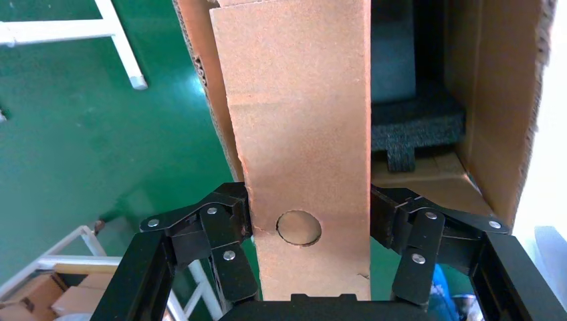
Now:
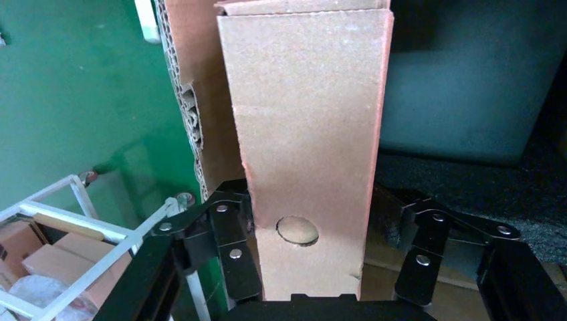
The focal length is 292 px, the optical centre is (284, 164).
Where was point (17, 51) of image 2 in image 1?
[18, 123]
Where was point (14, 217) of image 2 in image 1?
[34, 274]
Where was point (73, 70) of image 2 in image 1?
[71, 129]
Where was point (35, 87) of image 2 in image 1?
[36, 152]
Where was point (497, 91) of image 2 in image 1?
[382, 55]
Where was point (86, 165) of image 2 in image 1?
[93, 216]
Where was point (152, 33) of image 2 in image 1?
[139, 81]
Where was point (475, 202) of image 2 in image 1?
[382, 124]
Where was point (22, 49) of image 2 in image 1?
[23, 120]
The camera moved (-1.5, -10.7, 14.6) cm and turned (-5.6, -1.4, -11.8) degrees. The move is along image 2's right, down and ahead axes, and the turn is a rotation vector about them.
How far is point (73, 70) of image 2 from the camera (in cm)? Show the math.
Match in image 1: (71, 129)
Lens distortion: small
Without the rotation = (71, 129) rotated by (5.6, 1.4, 11.8) degrees = (91, 58)
Disparity in x = 91 − 73 = 18 px
Pixels from centre = 91 − 284 = -193 px
Depth = (focal length × move right − pixels from centre × move ahead) ÷ disparity = (292 × (-1.5) − (-193) × 14.6) ÷ 18 = (-438 − (-2817.8)) ÷ 18 = 2379.8 ÷ 18 = 132.2 cm
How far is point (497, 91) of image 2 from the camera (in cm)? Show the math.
Match in image 1: (382, 55)
Lens distortion: small
Without the rotation = (382, 55) rotated by (5.6, 1.4, 11.8) degrees = (418, 45)
Disparity in x = 418 − 497 = -79 px
Pixels from centre = 418 − 284 = 134 px
Depth = (focal length × move right − pixels from centre × move ahead) ÷ disparity = (292 × (-1.5) − 134 × 14.6) ÷ (-79) = (-438 − 1956.4) ÷ (-79) = -2394.4 ÷ (-79) = 30.3 cm
